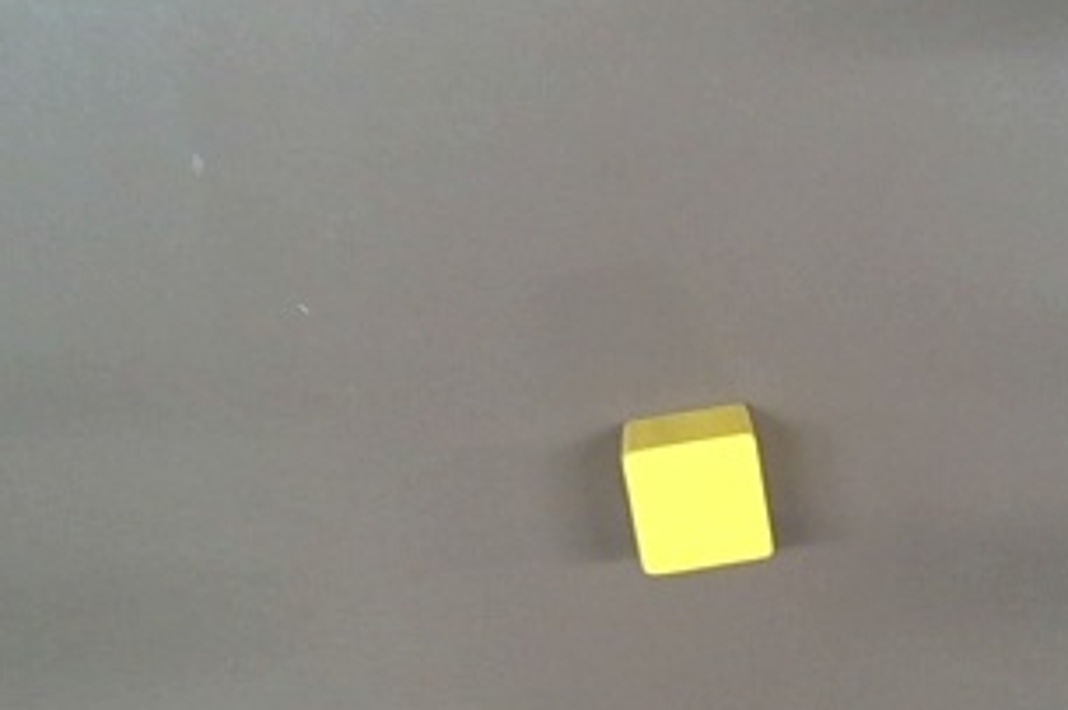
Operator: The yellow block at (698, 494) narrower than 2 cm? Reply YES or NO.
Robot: NO
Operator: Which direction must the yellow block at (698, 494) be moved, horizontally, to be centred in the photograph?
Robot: left
